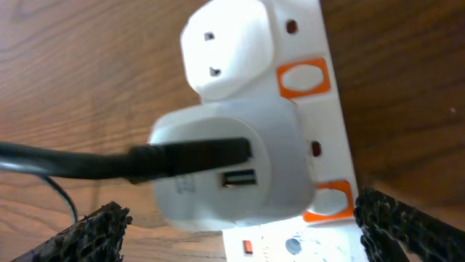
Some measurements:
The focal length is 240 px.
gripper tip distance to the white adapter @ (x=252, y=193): 23 millimeters
